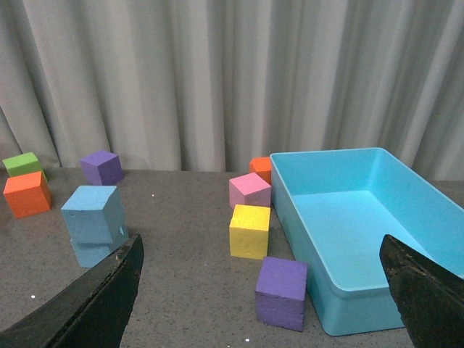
With the origin at the orange block at column 26, row 192 and x increasing to the right in the image, is the yellow block at column 249, row 228's x coordinate positive or negative?
positive
Numbering them 1 and 2 from the left in this photo, which gets number 1, the yellow block at column 249, row 228 or the orange block at column 26, row 192?
the orange block
Going by the picture, should the turquoise bin at column 338, row 199 be shifted left or right to make it more off-centre?
right
